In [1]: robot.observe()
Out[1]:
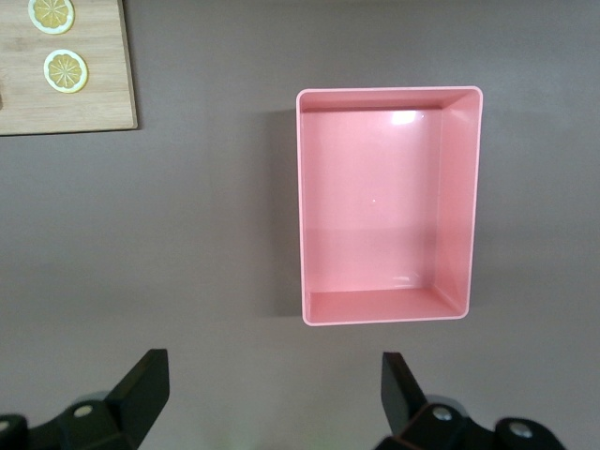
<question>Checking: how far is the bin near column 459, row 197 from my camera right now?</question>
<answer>0.527 meters from the camera.</answer>
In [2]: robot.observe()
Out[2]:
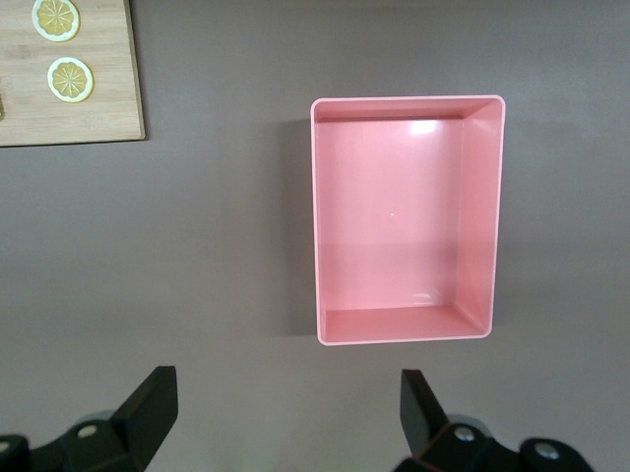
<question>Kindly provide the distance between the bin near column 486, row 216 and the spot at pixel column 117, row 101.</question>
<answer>Approximately 0.537 meters.</answer>
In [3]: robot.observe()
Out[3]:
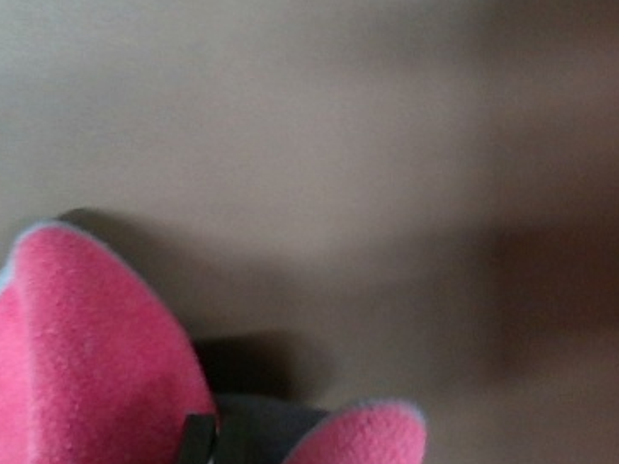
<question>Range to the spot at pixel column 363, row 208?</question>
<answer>Around 0.221 meters.</answer>
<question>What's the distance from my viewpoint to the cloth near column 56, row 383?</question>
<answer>Somewhere near 0.164 meters.</answer>
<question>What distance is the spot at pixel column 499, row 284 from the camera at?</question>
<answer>It's 0.232 meters away.</answer>
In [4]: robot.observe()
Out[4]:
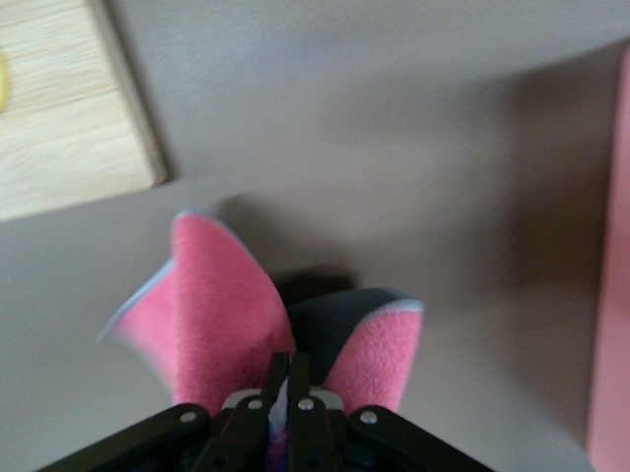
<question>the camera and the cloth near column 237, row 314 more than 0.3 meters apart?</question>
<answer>No.</answer>
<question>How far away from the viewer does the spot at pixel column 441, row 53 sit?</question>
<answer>The depth is 0.193 meters.</answer>
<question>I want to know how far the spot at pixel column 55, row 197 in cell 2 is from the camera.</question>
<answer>The spot at pixel column 55, row 197 in cell 2 sits about 0.566 meters away.</answer>
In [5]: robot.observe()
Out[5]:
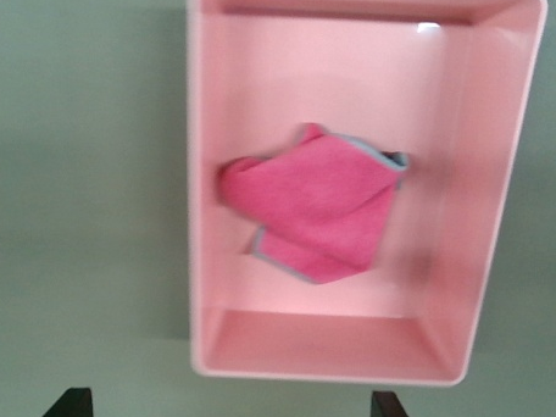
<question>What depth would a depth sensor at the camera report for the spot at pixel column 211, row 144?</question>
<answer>Depth: 0.416 meters.</answer>
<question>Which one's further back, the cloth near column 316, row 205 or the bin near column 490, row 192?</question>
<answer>The cloth is the more distant one.</answer>
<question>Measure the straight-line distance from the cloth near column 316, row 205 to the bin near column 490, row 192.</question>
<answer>~0.152 meters</answer>
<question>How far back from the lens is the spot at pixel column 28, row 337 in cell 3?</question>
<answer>The depth is 0.181 meters.</answer>
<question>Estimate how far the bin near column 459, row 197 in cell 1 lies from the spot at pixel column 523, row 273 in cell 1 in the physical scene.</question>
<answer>Straight line: 0.217 meters.</answer>
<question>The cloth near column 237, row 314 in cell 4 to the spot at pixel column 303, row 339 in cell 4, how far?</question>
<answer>About 0.060 meters, straight-line.</answer>
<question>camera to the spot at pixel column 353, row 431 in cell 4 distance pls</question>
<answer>Looks like 0.106 meters.</answer>
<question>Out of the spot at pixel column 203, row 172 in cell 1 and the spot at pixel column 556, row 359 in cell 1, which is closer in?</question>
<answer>I'd say the spot at pixel column 203, row 172 in cell 1.</answer>
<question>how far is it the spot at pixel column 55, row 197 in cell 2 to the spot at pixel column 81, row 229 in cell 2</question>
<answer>The distance is about 0.058 meters.</answer>
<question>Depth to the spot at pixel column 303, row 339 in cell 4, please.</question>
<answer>Roughly 0.220 meters.</answer>
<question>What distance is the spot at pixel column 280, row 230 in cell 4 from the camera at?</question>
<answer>About 0.237 meters.</answer>
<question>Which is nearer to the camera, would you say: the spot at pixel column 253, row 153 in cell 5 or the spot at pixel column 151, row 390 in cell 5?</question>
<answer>The spot at pixel column 253, row 153 in cell 5 is closest.</answer>
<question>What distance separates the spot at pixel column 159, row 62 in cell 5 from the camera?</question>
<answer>That's 0.432 meters.</answer>
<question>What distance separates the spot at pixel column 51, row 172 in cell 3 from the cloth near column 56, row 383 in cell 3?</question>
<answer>0.081 meters</answer>
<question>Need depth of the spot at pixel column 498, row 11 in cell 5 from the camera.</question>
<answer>0.385 meters from the camera.</answer>
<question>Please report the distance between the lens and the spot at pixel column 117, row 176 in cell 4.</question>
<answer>0.216 meters from the camera.</answer>
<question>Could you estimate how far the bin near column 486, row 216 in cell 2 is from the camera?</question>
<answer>Approximately 0.519 meters.</answer>
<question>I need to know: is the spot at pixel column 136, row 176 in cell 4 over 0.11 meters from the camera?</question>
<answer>Yes.</answer>
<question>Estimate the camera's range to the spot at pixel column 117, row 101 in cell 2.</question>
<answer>Somewhere near 0.530 meters.</answer>
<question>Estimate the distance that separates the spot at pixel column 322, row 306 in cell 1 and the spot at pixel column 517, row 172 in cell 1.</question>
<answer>About 0.382 meters.</answer>
